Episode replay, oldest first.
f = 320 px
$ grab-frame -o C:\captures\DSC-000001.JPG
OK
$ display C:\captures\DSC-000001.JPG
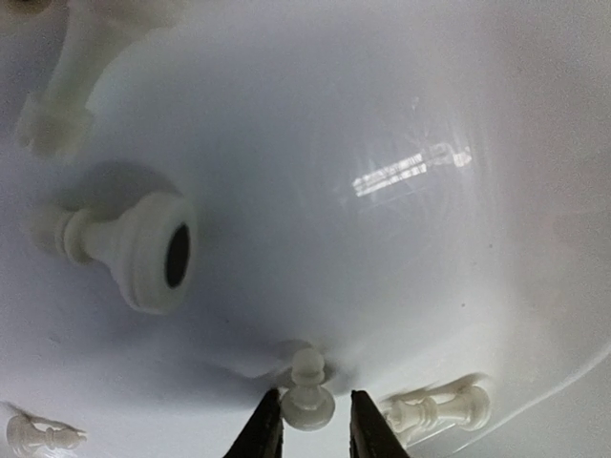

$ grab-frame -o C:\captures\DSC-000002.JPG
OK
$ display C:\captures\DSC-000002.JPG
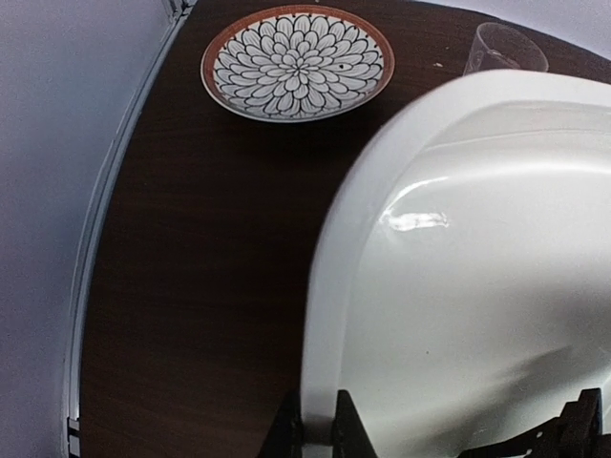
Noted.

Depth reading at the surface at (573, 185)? 0.136 m
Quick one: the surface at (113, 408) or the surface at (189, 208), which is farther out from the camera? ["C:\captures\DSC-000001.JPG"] the surface at (113, 408)
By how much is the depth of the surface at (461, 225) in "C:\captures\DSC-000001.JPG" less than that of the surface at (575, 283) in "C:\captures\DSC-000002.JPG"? 0.086 m
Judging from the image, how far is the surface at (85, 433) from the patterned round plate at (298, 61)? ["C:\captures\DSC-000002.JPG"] 0.446 m
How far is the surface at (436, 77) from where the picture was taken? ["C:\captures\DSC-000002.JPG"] 0.337 m
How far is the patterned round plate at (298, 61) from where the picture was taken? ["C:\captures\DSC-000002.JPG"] 0.330 m
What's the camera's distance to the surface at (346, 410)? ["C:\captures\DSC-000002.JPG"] 0.078 m
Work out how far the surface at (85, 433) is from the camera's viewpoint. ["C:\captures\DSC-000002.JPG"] 0.207 m
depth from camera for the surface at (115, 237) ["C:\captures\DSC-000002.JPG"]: 0.272 m
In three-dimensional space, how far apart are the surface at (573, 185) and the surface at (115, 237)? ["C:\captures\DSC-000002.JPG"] 0.363 m
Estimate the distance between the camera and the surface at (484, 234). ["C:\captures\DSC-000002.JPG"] 0.142 m
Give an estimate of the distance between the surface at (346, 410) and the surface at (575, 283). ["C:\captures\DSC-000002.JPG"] 0.170 m
